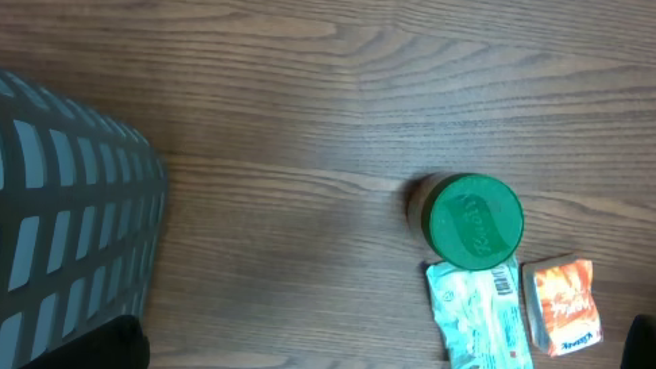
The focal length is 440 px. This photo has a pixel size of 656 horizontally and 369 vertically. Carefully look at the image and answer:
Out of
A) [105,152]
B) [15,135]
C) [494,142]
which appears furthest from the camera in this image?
[494,142]

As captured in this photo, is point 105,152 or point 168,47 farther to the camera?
point 168,47

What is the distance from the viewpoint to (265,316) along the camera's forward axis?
37.9 cm

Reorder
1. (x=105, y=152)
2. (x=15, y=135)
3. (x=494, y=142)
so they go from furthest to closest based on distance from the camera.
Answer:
(x=494, y=142) > (x=105, y=152) > (x=15, y=135)

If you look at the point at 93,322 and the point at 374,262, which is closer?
the point at 93,322

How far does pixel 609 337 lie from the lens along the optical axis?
0.37 meters

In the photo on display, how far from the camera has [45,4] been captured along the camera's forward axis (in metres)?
0.37

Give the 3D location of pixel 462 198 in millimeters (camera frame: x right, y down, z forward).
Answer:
(90, 9, 288)

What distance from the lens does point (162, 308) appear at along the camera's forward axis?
1.248ft

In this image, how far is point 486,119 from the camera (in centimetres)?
36.9

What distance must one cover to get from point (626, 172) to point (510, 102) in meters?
0.12

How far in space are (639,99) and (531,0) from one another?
0.13 m

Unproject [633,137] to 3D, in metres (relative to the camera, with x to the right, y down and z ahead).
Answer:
(0.271, -0.042, 0.367)

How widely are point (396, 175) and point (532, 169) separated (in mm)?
120

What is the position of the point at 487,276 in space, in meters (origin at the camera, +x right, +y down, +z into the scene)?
(0.132, 0.075, 0.351)

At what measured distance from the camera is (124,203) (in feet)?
0.84

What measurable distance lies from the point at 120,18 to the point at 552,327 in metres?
0.44

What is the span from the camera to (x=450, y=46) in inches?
14.48

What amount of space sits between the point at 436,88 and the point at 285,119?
0.429ft

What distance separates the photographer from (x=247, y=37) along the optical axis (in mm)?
371

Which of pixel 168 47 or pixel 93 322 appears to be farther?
pixel 168 47

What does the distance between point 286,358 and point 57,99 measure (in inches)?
10.72

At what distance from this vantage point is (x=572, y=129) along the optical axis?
0.37 metres
